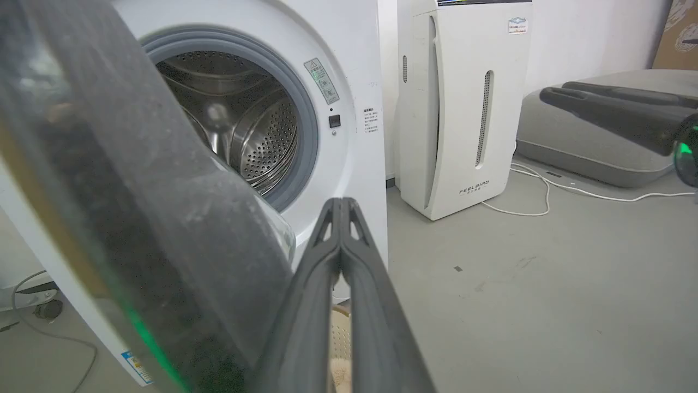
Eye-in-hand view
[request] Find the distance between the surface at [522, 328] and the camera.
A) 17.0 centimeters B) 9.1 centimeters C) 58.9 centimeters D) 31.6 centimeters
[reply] C) 58.9 centimeters
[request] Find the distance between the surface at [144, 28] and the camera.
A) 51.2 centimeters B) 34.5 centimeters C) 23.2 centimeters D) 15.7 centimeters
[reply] B) 34.5 centimeters
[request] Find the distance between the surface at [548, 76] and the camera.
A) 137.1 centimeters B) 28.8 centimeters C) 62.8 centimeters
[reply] A) 137.1 centimeters
